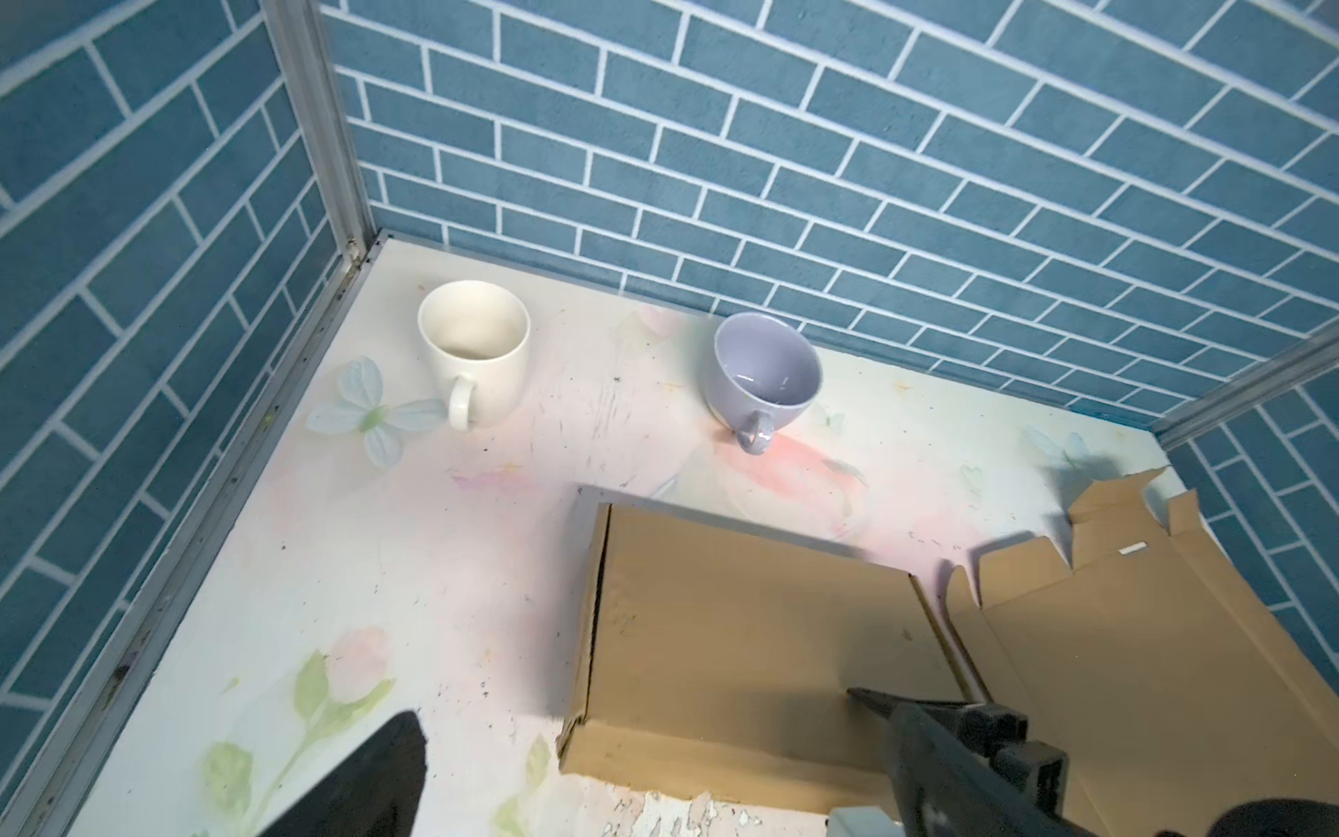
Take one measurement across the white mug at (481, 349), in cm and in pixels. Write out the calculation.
Real span ≈ 8.1 cm
Edges: (432, 366), (529, 334)
Span in pixels = √((529 − 432)² + (366 − 334)²) = 102 px
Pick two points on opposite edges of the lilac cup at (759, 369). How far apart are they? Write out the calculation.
Real span ≈ 13.0 cm
Edges: (715, 416), (796, 331)
Span in pixels = √((796 − 715)² + (416 − 331)²) = 117 px
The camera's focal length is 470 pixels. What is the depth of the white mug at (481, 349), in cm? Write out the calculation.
Depth = focal length × real span / span in pixels = 470 × 8.1 / 102 = 37.3 cm
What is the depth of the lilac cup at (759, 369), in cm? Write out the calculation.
Depth = focal length × real span / span in pixels = 470 × 13.0 / 117 = 52.2 cm
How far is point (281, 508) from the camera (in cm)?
36.5
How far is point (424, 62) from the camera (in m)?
0.434
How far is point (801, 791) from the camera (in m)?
0.299
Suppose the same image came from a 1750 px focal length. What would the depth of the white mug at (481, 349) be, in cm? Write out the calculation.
Depth = focal length × real span / span in pixels = 1750 × 8.1 / 102 = 139.0 cm
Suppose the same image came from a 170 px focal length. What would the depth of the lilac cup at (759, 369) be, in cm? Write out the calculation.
Depth = focal length × real span / span in pixels = 170 × 13.0 / 117 = 18.9 cm
